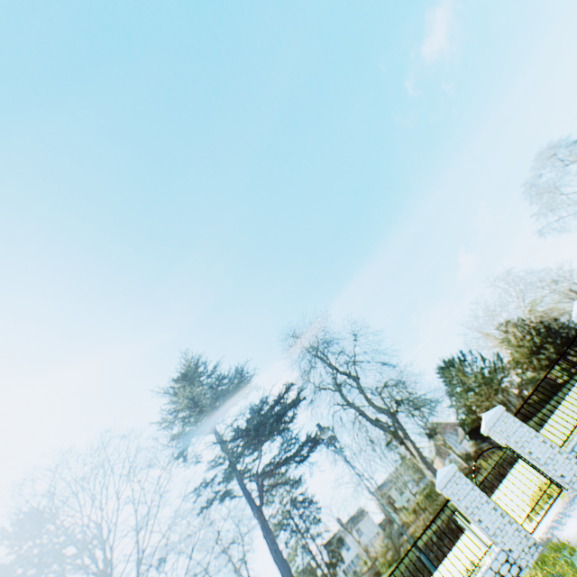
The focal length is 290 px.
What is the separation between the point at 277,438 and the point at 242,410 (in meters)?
9.65

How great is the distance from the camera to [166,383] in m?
63.1

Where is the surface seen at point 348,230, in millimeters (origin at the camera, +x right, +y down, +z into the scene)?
(14261, -13832, 68625)

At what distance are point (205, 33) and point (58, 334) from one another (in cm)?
6580

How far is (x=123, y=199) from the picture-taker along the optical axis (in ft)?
207

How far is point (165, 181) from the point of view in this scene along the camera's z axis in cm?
6488

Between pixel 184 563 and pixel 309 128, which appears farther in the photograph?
pixel 309 128

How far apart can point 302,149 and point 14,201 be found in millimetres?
57895

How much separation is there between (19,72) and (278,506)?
91365mm

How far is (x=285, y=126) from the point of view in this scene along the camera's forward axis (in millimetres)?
64312

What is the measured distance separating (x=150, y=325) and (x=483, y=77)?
82111mm

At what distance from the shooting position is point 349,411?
6259 cm

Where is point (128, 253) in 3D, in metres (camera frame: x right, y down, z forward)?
(-35.60, -7.72, 64.19)

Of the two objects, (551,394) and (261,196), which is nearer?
(551,394)

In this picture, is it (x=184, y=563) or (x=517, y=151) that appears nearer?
(x=184, y=563)

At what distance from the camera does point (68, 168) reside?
188ft

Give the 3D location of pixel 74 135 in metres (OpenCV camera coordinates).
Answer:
(-42.03, -29.99, 56.62)

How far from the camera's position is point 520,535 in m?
7.32

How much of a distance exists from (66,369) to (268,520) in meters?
49.0

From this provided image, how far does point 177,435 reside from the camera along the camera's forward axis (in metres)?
60.2

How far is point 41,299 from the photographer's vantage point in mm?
56812
